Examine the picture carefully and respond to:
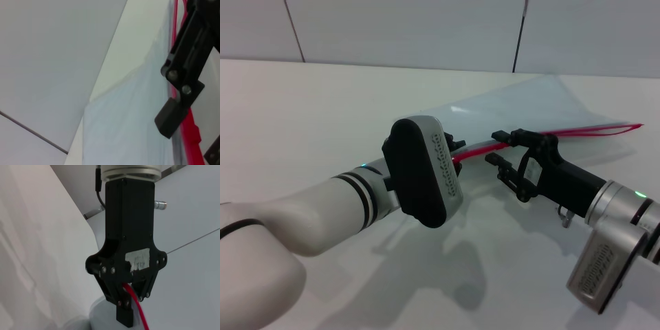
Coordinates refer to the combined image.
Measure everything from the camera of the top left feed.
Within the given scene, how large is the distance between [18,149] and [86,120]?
11.4 cm

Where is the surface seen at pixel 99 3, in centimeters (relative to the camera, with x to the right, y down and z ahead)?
(-1.7, -13.3, 54.7)

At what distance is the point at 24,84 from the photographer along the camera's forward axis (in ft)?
1.39

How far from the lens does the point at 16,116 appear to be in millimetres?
412

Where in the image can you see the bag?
(128, 141)

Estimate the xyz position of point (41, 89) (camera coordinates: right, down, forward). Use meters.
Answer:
(-0.092, 0.009, 0.444)

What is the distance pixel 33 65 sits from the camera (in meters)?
0.44

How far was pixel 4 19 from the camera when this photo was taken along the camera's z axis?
409 millimetres

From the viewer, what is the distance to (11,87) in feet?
1.34

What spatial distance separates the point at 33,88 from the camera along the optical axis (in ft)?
1.42

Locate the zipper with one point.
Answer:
[191, 136]

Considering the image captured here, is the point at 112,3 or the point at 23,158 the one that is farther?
the point at 112,3

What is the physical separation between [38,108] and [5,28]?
0.370ft

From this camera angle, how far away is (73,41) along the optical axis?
0.50 meters

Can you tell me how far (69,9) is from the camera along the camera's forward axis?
1.625ft

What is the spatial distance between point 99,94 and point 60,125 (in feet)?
0.25

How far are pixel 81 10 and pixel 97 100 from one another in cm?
14.5

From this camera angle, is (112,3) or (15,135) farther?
(112,3)
